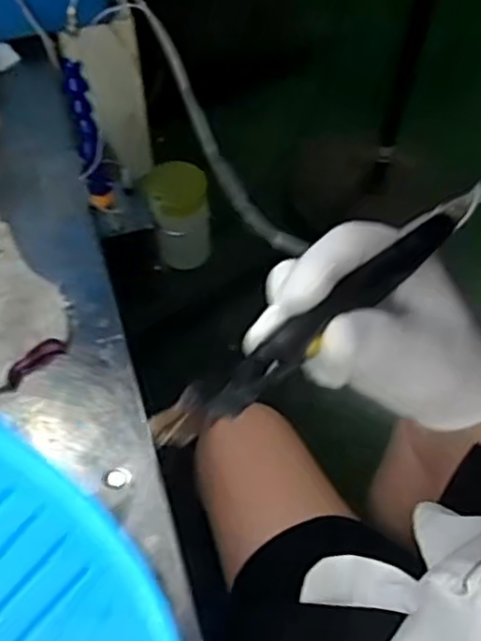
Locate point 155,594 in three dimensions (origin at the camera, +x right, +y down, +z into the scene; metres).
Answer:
(-0.033, 0.106, 0.264)

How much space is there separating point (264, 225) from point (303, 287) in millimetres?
385

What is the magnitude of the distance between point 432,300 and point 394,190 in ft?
3.776

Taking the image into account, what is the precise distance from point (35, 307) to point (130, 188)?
225 mm

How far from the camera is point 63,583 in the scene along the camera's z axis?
0.833 feet

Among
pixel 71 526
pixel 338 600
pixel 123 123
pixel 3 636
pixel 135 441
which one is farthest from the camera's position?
pixel 123 123

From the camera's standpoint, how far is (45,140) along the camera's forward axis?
2.727 feet

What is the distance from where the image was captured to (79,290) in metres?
0.710

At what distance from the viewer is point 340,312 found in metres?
0.256

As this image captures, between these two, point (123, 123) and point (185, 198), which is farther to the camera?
point (123, 123)

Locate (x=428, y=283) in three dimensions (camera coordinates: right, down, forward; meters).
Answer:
(0.081, -0.016, 0.295)

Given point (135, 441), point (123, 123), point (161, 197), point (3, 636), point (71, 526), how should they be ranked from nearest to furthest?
point (3, 636), point (71, 526), point (135, 441), point (161, 197), point (123, 123)

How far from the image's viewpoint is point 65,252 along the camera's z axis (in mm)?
731

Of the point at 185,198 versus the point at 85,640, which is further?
the point at 185,198

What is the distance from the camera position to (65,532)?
0.264m

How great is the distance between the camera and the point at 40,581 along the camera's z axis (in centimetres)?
25.1

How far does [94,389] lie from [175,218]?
0.260 meters

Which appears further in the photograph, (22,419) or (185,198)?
(185,198)

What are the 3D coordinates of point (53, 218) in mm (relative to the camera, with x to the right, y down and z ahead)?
(-198, -108, 750)

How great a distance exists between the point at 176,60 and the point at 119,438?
37.6 centimetres

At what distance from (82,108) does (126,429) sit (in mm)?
323

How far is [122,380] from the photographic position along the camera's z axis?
2.190 ft

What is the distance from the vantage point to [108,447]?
0.625 meters
